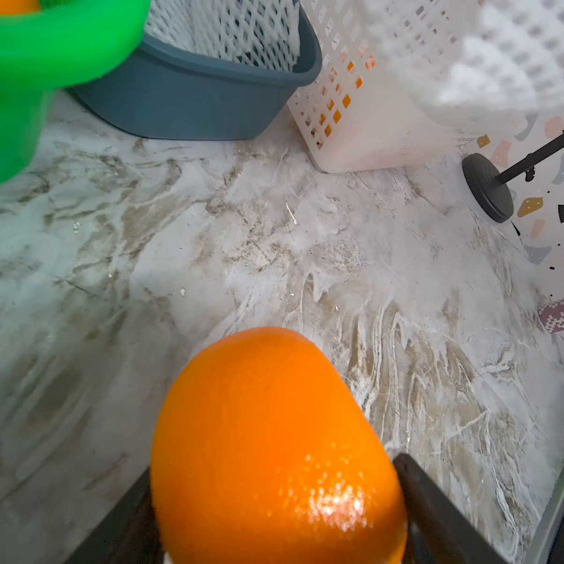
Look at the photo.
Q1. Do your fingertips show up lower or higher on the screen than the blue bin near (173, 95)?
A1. In the image, the fingertips appear lower than the blue bin near (173, 95).

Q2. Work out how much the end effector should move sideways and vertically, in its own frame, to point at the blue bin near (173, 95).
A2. You'd move 5 centimeters left and 10 centimeters up.

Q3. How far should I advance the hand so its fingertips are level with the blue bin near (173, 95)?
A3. About 12 centimeters.

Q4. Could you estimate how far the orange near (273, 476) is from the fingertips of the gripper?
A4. That's about 3 centimeters.

